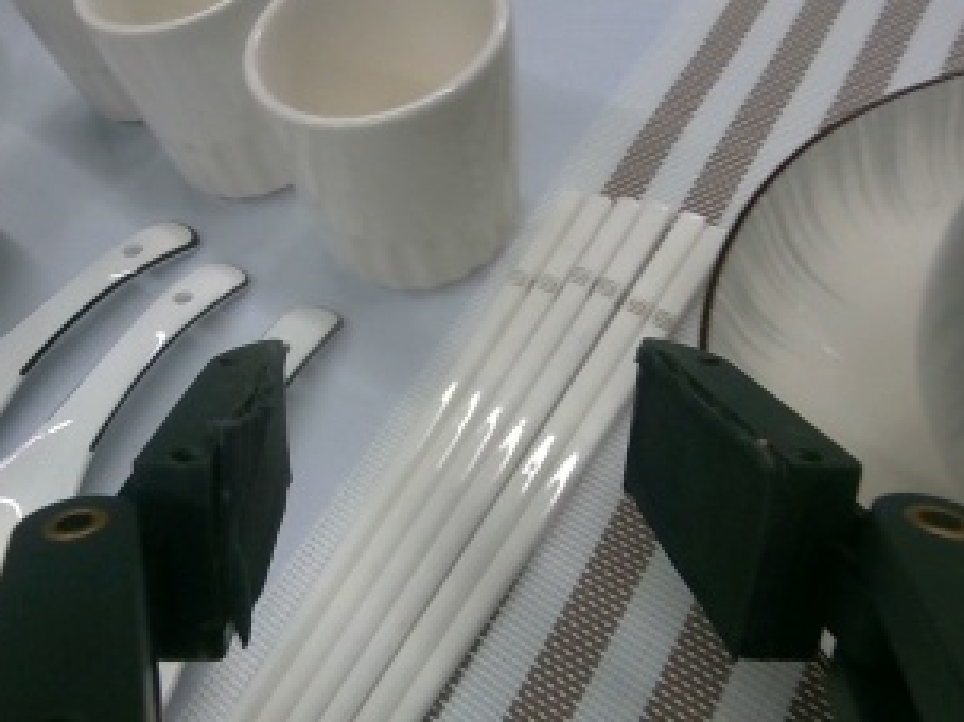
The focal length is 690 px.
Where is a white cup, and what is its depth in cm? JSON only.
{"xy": [380, 49], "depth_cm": 18.9}
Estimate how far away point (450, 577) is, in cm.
15.6
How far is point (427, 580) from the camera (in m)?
0.16
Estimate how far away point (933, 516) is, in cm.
6.6
